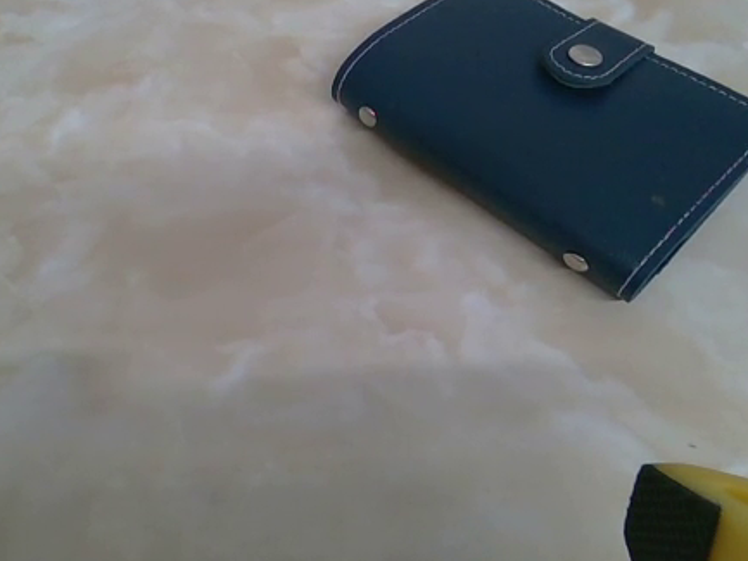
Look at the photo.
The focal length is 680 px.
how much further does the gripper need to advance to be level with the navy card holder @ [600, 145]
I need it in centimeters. 11.0 centimeters
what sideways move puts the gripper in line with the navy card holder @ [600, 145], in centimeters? Right: 8.3 centimeters
